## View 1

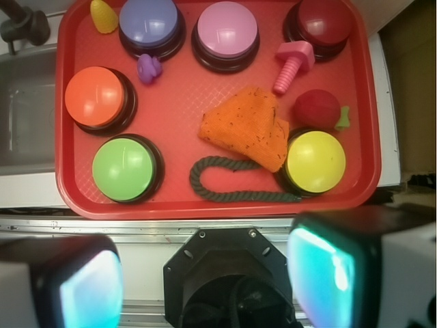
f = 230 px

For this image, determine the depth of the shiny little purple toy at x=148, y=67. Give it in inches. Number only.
10.8

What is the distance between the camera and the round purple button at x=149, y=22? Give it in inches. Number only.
10.2

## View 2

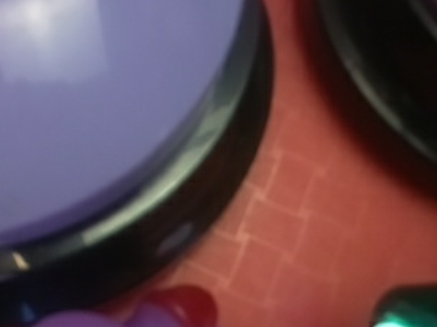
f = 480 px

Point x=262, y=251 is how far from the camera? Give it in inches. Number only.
3.2

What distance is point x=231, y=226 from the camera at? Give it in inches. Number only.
3.2

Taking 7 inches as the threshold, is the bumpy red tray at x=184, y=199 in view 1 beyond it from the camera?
Yep

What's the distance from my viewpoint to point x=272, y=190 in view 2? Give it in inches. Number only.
3.3

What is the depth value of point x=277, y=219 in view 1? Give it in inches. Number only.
11.2

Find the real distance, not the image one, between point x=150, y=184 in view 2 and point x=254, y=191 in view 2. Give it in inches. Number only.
1.2

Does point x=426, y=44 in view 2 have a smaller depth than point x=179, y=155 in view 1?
Yep

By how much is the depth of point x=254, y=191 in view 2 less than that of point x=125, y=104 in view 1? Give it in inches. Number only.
7.2

